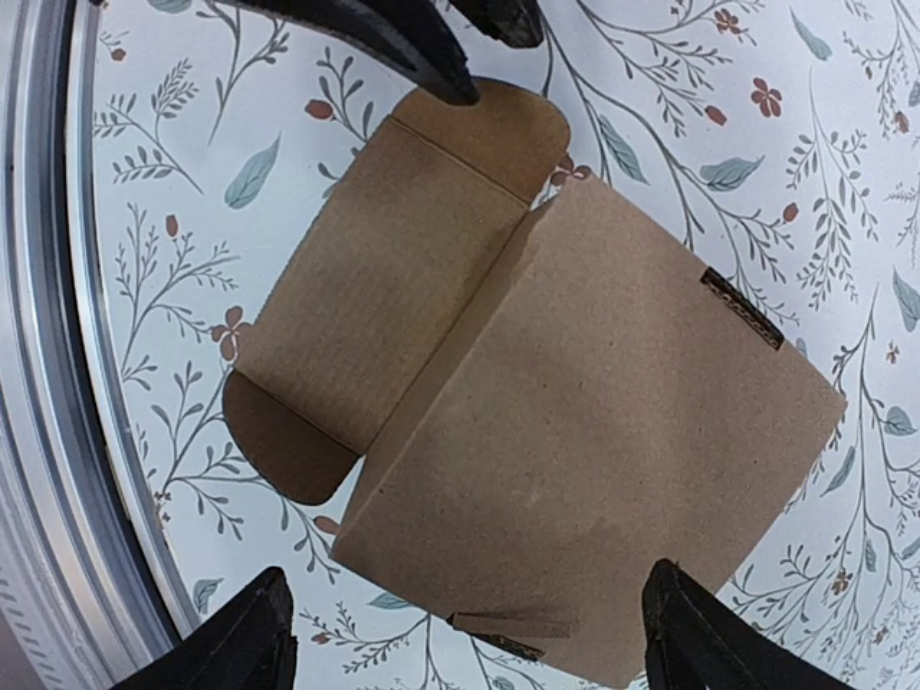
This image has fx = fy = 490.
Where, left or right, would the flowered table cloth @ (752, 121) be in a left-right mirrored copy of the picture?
left

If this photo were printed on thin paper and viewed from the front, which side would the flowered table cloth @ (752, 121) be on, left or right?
right

